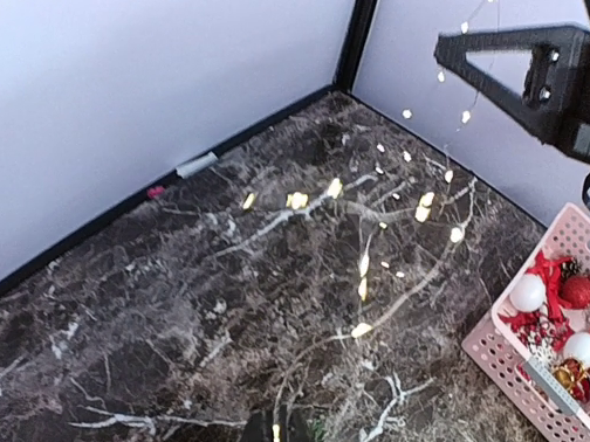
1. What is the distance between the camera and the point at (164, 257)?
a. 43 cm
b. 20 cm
a.
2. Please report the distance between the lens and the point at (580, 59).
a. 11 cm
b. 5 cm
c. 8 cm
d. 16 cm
d.
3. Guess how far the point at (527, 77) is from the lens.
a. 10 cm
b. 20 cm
b.
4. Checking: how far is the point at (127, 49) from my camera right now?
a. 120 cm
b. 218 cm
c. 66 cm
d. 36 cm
d.
